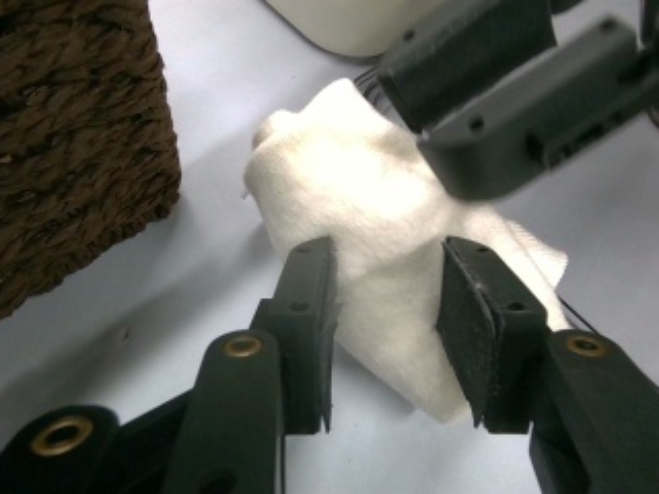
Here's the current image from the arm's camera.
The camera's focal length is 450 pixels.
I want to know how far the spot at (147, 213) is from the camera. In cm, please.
Approximately 12 centimeters.
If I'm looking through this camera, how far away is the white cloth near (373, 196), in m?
Approximately 0.09 meters.
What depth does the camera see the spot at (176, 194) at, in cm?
Approximately 13 centimeters.
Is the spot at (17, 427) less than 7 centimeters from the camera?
No.
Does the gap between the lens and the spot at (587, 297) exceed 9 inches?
No.
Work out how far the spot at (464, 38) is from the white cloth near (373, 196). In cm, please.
Approximately 4 centimeters.
